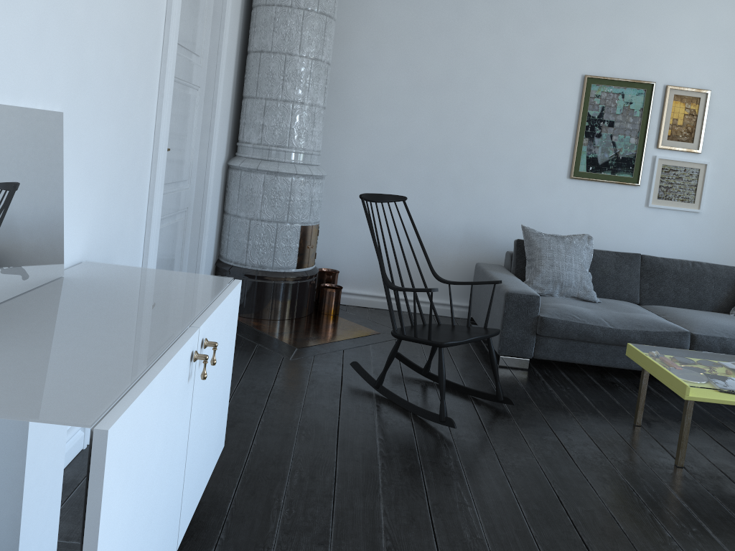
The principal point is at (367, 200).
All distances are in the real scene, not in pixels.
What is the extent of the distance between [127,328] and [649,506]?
7.38m

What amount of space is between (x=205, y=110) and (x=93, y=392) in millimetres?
5423

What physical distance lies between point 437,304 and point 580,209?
1367 millimetres

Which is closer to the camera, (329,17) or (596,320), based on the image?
(596,320)

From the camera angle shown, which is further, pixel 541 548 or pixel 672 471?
pixel 672 471

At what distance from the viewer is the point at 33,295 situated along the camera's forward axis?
8.29 metres

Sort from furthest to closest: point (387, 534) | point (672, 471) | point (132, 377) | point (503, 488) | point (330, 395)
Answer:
point (132, 377) > point (330, 395) > point (672, 471) > point (503, 488) > point (387, 534)

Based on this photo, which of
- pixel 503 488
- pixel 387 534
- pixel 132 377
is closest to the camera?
pixel 387 534

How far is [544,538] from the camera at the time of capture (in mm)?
2153

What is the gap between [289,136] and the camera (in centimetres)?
434

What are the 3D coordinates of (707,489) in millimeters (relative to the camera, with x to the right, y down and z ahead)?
(1423, 1213, 2646)

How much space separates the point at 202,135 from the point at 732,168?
4.08 meters

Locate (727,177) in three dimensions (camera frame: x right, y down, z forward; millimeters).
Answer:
(2862, -180, 5024)

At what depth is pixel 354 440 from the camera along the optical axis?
2.71m

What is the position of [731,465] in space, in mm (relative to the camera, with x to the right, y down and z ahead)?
(1679, 1222, 2913)

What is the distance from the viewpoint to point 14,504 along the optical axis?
104cm

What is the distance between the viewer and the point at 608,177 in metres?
5.00

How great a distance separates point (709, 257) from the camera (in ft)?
16.7

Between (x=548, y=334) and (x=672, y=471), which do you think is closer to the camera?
(x=672, y=471)

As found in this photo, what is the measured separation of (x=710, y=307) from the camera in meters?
4.64

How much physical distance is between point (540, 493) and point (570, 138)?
314cm

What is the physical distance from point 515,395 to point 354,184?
6.99ft

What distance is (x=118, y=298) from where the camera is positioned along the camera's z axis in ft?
28.5
